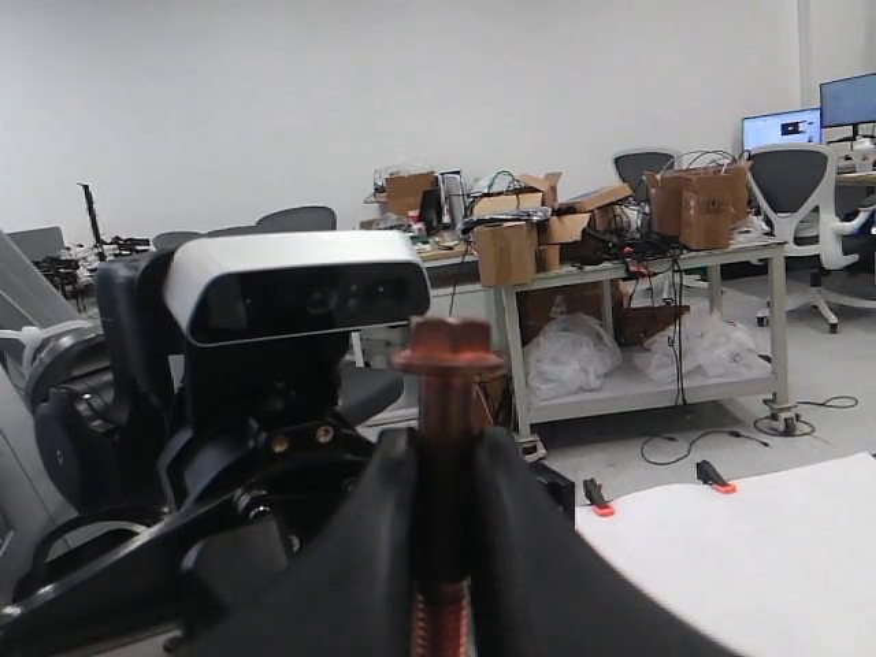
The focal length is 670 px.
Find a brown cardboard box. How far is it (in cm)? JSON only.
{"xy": [503, 245], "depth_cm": 212.8}
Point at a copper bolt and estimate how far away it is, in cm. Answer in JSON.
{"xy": [448, 352], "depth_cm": 10.6}
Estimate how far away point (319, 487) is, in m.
0.182
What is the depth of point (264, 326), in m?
0.164
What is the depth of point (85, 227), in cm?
364.5
